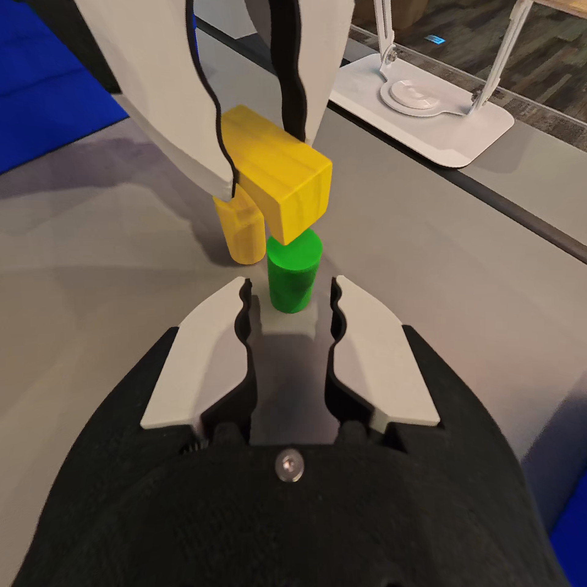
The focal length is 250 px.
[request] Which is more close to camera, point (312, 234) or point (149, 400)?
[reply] Point (149, 400).
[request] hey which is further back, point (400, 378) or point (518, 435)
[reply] Point (518, 435).
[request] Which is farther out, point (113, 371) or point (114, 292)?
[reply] Point (114, 292).
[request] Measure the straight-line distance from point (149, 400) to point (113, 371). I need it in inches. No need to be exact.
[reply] About 5 inches.
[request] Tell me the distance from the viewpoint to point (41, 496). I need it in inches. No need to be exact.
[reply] About 5 inches.
